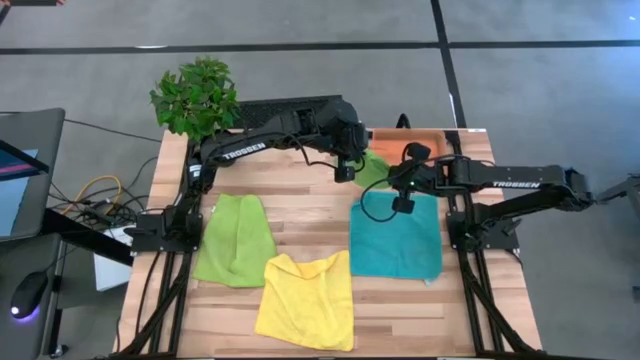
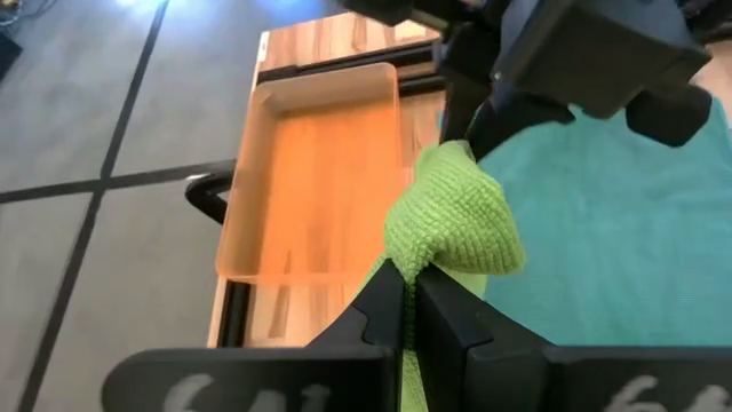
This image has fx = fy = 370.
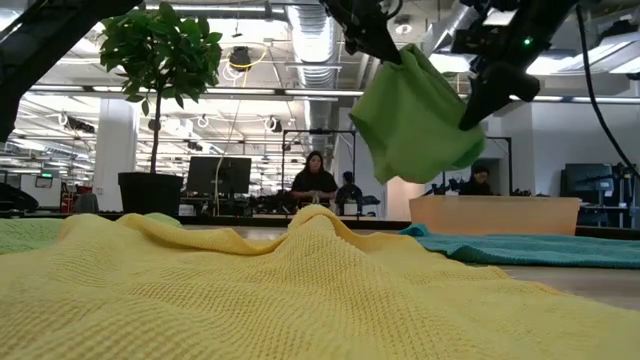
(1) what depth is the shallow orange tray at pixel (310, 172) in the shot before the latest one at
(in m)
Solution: By my estimate, the shallow orange tray at pixel (310, 172) in the shot before the latest one is 0.473 metres from the camera.
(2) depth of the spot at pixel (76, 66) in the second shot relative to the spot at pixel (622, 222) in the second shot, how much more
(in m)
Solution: The distance from the camera to the spot at pixel (76, 66) in the second shot exceeds that to the spot at pixel (622, 222) in the second shot by 1.963 metres.
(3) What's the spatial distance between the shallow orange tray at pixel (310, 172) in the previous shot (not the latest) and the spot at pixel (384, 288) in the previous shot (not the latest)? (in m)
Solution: The actual distance between the shallow orange tray at pixel (310, 172) in the previous shot (not the latest) and the spot at pixel (384, 288) in the previous shot (not the latest) is close to 0.404 metres.
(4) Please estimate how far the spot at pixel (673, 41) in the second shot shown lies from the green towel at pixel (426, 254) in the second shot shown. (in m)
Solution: The spot at pixel (673, 41) in the second shot shown and the green towel at pixel (426, 254) in the second shot shown sit about 0.103 metres from each other.
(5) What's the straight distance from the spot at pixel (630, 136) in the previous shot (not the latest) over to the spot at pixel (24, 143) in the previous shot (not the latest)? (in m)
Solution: From the spot at pixel (630, 136) in the previous shot (not the latest) to the spot at pixel (24, 143) in the previous shot (not the latest) it is 2.845 metres.
